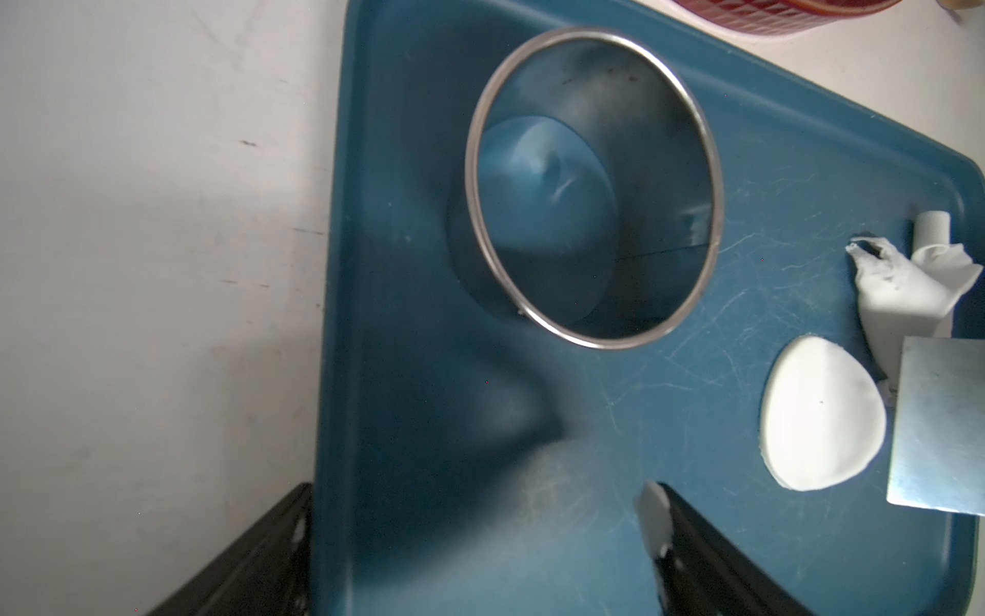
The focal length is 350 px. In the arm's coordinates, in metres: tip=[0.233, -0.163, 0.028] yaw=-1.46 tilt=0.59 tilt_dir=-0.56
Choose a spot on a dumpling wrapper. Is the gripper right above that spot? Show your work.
Dumpling wrapper: at (820, 413)
Going straight down, the gripper lands at: (469, 471)
Offset right in the image ≈ 0.178 m
Offset up in the image ≈ -0.003 m
Image right, in the arm's axes = (cos(yaw), sin(yaw)) = (cos(-1.46), sin(-1.46)) = (0.111, -0.994)
Image up, in the arm's axes = (-sin(yaw), cos(yaw)) = (0.994, 0.111)
Move = offset right * image right + offset up * image up = 0.178 * (0.111, -0.994) + (-0.003) * (0.994, 0.111) = (0.017, -0.177) m
Goal = tip + move = (0.233, -0.163) + (0.017, -0.177) = (0.250, -0.340) m
Distance to move = sqrt(0.017^2 + (-0.177)^2) = 0.178 m
Lined up (within 0.02 m)? 0.178 >= 0.02, so no
